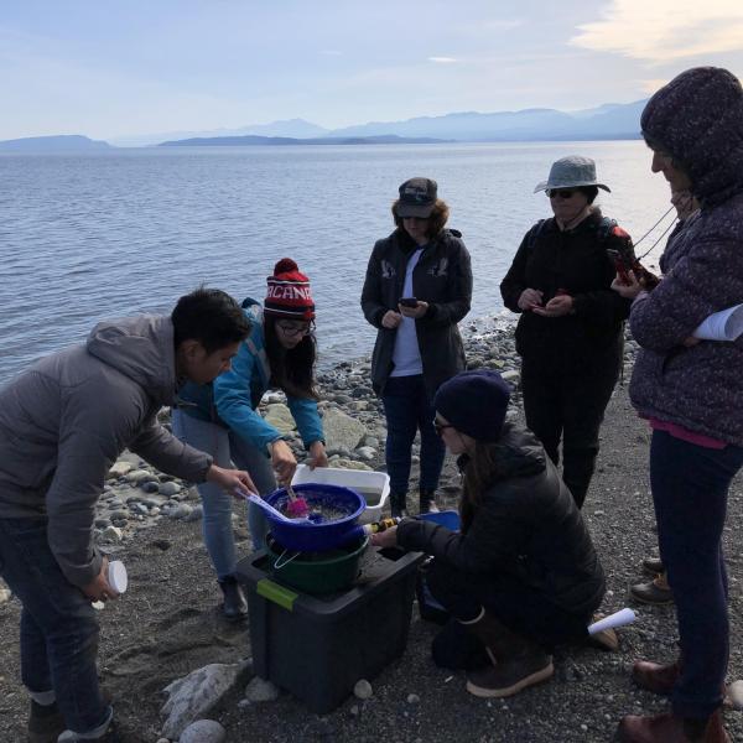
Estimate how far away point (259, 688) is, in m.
3.338
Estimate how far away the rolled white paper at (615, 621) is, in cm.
337.3
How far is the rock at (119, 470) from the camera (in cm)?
734.0
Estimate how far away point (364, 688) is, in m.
3.254
